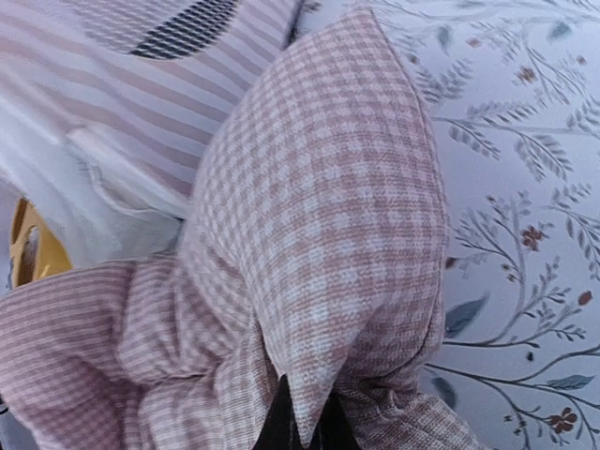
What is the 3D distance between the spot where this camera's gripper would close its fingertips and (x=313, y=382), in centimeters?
2.9

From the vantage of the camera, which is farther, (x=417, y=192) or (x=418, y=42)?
(x=418, y=42)

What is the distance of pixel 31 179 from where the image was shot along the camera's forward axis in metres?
0.219

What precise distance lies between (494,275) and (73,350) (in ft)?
0.806

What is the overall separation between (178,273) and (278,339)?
0.374 ft

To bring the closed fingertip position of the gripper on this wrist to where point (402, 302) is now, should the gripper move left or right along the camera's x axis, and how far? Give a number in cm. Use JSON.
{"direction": "right", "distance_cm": 2.4}

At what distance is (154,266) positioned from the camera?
187mm

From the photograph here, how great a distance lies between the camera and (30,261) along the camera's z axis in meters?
0.423

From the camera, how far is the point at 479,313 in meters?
0.149

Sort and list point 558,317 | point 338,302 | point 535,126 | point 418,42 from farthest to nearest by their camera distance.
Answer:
point 418,42 → point 535,126 → point 558,317 → point 338,302

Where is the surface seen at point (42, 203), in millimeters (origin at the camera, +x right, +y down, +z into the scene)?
(-252, -19, 240)

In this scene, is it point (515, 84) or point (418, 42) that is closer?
point (515, 84)

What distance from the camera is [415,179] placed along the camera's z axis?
0.257 ft

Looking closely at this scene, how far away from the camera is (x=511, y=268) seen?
14.7 centimetres

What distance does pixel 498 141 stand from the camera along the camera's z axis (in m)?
0.166

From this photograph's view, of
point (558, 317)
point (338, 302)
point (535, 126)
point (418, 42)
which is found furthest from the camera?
point (418, 42)

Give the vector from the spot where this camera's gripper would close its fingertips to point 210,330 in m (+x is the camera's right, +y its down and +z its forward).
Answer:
(-0.048, 0.003, 0.060)

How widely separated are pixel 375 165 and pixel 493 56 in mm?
187

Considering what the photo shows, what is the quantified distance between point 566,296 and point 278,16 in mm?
291

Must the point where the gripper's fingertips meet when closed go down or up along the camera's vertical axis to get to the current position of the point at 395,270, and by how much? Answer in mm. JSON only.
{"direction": "up", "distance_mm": 41}

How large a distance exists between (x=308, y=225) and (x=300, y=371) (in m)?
0.035

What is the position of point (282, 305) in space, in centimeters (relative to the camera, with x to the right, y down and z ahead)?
(-0.5, 2.0, 7.7)

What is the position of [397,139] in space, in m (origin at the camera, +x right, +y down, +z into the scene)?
(0.025, -0.022, 0.080)

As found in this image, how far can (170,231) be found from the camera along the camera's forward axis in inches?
10.67

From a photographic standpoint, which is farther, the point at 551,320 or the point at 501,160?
the point at 501,160

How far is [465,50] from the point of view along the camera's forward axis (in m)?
0.189

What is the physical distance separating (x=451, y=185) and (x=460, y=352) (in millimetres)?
96
